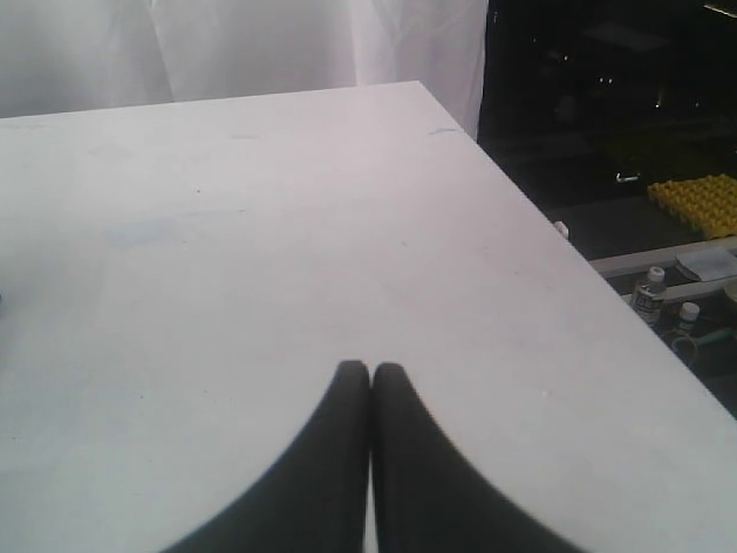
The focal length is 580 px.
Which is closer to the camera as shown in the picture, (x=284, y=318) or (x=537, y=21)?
(x=284, y=318)

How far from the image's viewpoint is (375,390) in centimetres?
10.3

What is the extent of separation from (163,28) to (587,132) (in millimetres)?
1748

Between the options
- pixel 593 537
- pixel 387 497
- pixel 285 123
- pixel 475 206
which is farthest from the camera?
pixel 285 123

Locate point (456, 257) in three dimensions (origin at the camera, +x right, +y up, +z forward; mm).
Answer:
(66, 15, 435)

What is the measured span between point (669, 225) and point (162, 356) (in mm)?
1578

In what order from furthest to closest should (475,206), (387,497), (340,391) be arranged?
(475,206), (340,391), (387,497)

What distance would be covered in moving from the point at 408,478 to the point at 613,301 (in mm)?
352

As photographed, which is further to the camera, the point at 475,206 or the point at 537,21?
the point at 537,21

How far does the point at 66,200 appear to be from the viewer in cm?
51.4

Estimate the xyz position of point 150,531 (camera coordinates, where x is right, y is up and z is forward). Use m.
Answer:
(-0.100, -0.117, 0.272)

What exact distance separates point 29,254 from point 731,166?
2.058 metres

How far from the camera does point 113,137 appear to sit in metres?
0.623

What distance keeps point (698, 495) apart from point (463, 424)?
0.369ft

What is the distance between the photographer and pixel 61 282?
0.420m

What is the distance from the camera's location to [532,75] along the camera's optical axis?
7.031 feet

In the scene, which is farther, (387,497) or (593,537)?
(593,537)

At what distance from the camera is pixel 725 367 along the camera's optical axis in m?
1.115

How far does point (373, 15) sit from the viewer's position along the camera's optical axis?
75.2 cm

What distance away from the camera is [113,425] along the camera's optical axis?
12.57 inches

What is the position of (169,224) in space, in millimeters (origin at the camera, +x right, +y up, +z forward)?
(-166, 44, 481)

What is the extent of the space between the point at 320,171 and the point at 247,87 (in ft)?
0.940

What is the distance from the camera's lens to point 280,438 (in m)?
0.310
